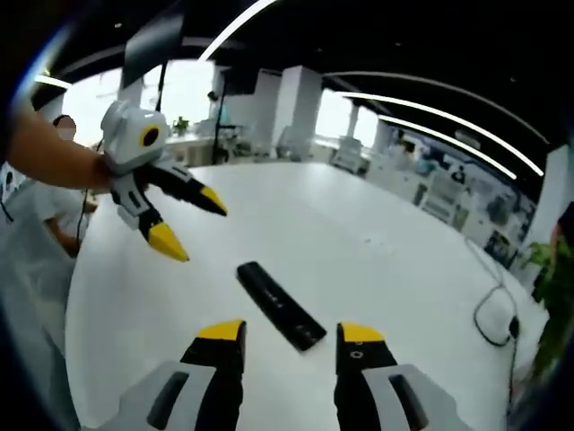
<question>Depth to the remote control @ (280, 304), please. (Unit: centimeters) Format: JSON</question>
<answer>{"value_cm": 21.5}</answer>
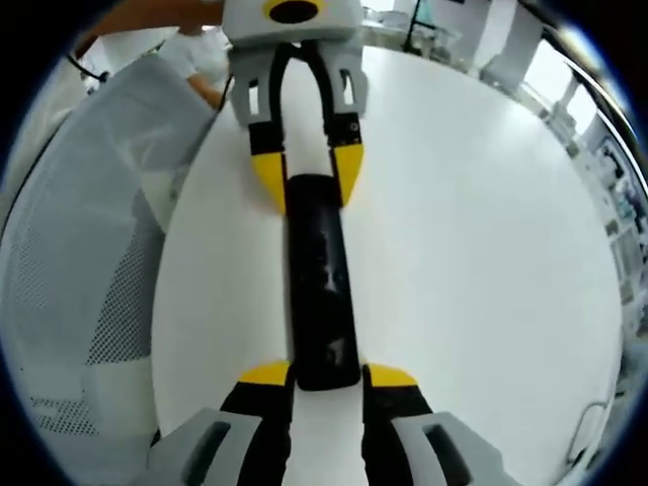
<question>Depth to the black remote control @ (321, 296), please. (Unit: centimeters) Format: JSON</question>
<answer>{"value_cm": 12.2}</answer>
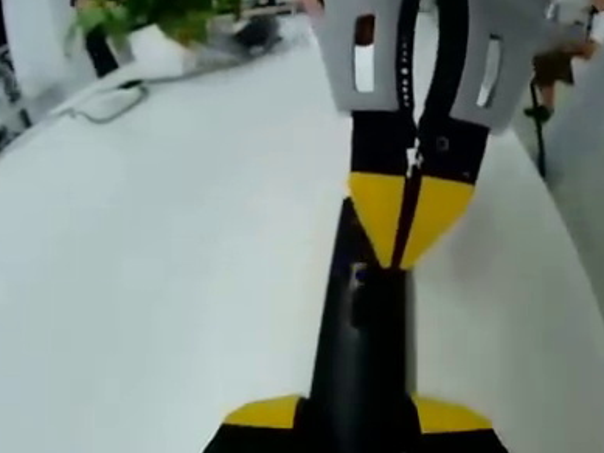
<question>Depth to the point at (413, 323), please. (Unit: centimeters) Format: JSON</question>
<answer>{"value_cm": 14.3}</answer>
